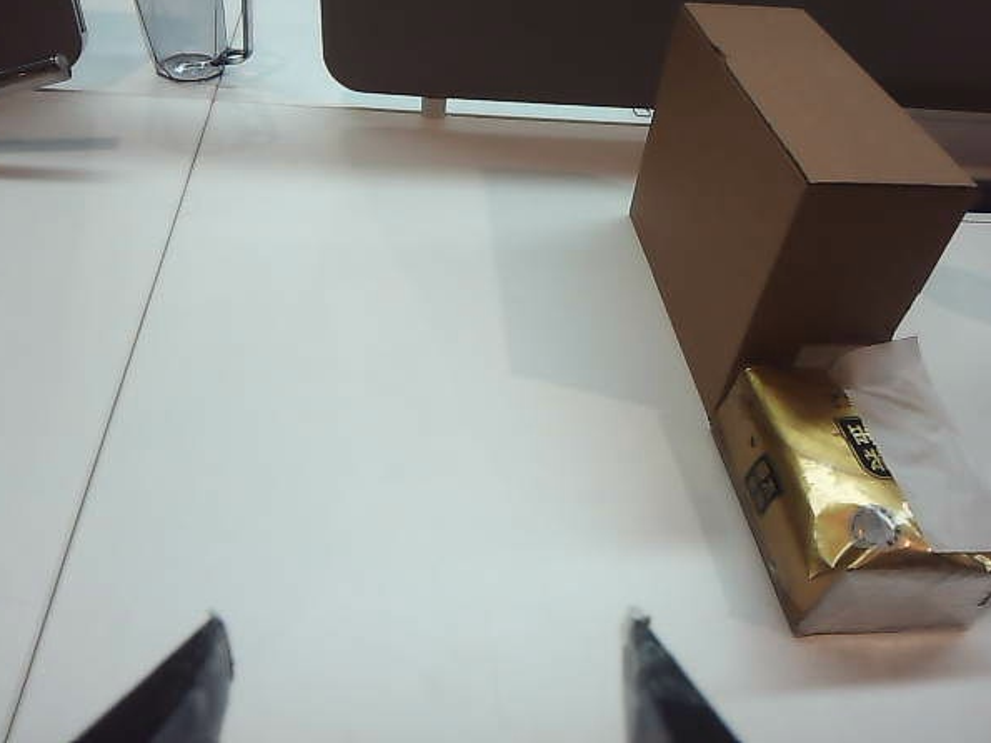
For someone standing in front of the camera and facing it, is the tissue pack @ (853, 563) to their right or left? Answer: Left
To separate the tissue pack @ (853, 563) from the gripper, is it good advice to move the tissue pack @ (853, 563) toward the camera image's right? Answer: Yes
